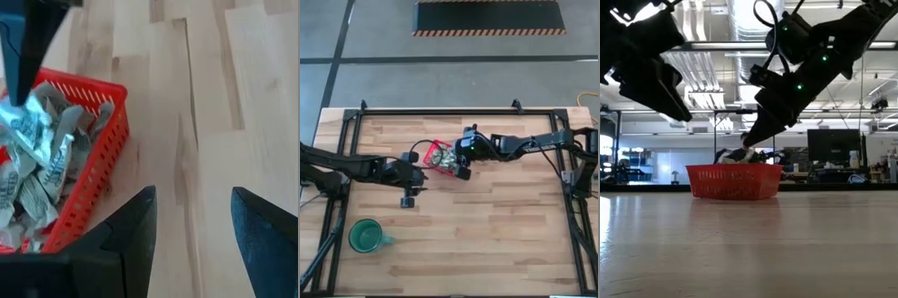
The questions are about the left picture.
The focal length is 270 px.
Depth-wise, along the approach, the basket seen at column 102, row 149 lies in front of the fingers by 93 millimetres.
